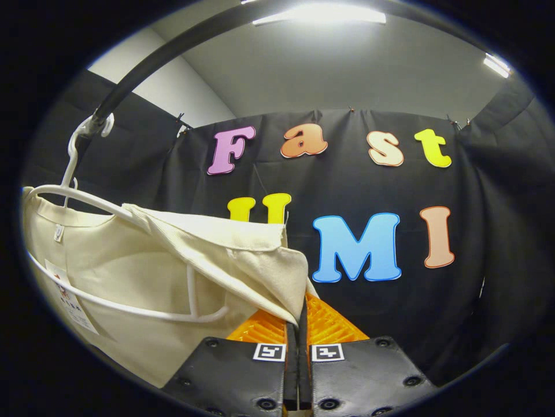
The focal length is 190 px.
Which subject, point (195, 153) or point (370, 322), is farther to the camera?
point (195, 153)

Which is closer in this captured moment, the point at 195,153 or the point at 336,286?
the point at 336,286

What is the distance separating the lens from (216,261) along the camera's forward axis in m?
0.11

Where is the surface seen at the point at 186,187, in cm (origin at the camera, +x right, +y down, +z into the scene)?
(-57.8, -14.8, 105.7)

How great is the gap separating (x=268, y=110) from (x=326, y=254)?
2.82 m

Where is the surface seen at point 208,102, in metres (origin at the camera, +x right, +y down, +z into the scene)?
(-0.979, -1.623, 1.997)

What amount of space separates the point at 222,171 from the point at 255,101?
6.967 feet

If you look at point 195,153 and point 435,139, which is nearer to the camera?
point 435,139

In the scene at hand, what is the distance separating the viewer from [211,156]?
1107mm

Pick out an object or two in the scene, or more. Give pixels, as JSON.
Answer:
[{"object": "garment", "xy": [157, 271]}, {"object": "hook", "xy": [71, 148]}]

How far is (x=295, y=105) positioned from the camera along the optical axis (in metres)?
2.43

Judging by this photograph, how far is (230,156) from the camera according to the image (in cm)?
106.9

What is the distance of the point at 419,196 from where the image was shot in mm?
658

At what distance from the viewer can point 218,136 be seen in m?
1.13

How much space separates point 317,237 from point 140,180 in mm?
1100

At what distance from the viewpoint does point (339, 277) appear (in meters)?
0.67

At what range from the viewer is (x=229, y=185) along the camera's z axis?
100.1 centimetres

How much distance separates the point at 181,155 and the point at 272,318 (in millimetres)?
1354
